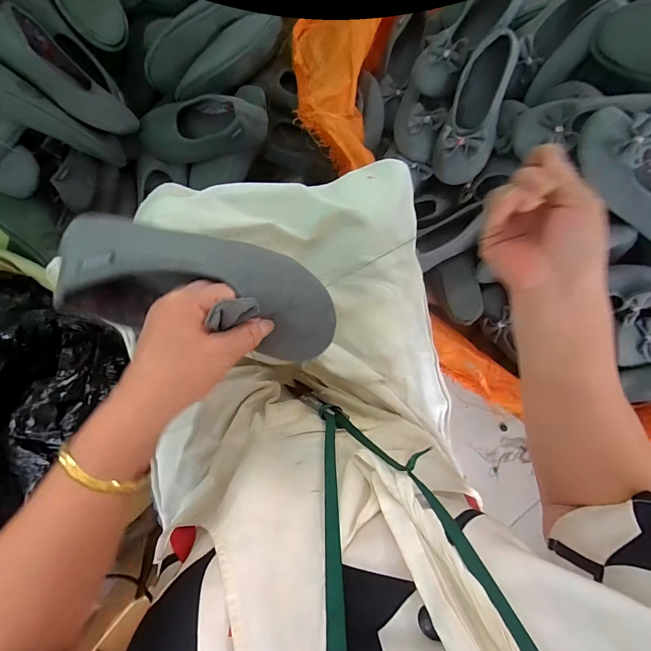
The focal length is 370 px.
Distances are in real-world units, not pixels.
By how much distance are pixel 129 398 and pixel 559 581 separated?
0.267 m

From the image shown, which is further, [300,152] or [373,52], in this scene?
[373,52]

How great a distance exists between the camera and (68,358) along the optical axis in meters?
0.509

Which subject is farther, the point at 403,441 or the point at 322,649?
the point at 403,441

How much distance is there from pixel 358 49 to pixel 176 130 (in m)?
0.361

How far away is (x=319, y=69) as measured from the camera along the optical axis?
0.655m

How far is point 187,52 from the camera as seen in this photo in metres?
0.637

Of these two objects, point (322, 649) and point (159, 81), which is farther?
point (159, 81)

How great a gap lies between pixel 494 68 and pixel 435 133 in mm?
129

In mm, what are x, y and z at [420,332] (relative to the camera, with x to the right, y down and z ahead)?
(116, 9, 446)

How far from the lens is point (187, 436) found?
1.278ft

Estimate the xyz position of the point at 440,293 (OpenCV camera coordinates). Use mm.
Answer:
(222, -62, 706)

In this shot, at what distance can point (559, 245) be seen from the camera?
0.891 feet

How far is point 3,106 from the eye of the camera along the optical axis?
588 millimetres

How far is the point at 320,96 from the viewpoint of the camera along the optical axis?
63.3 cm

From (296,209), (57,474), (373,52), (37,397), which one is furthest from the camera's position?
(373,52)

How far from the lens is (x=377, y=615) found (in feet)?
0.609

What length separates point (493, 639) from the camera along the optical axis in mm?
159

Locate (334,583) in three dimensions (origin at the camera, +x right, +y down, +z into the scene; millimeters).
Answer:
(5, 140, 199)

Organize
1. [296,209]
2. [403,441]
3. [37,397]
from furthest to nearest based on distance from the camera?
[37,397] > [296,209] > [403,441]

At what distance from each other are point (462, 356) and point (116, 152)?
2.405 ft

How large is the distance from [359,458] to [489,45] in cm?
71.2

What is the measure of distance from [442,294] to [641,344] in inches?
13.66
